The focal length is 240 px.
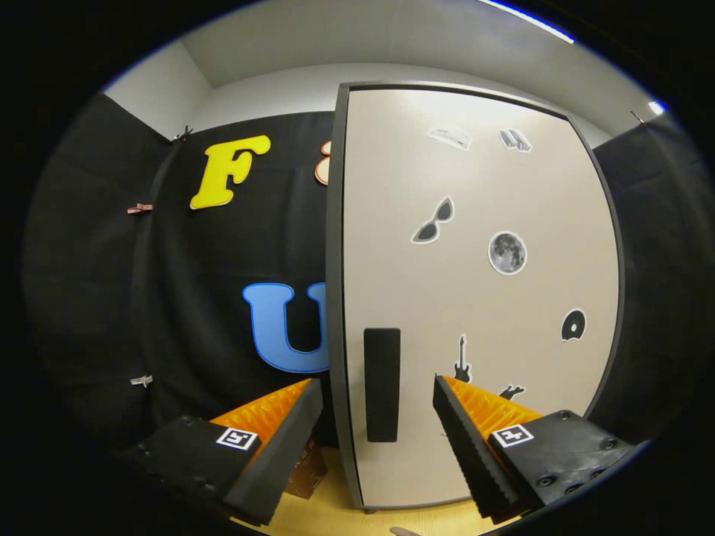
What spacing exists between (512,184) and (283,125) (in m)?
0.814

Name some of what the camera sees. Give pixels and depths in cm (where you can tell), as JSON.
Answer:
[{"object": "bench", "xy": [342, 514]}, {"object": "closed cabinet door", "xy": [491, 298], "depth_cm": 20.2}]

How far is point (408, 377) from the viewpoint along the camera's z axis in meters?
0.203

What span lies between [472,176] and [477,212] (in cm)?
4.6

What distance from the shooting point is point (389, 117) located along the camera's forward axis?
0.231 metres

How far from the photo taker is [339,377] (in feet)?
0.683

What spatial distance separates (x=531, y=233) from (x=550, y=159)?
134 mm

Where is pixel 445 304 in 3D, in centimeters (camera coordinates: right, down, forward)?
(7.8, 3.8, 20.6)

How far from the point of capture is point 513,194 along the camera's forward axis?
20.8 centimetres

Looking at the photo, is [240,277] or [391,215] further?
[240,277]

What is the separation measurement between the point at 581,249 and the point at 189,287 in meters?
0.930

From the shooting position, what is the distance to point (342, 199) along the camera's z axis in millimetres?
226

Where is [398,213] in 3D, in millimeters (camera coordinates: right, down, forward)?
(37, -58, 218)

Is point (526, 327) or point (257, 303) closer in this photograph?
point (526, 327)

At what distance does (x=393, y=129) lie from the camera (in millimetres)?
228

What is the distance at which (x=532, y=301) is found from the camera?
0.197 m

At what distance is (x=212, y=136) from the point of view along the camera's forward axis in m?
0.693

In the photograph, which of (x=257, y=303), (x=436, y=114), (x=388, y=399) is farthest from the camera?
(x=257, y=303)
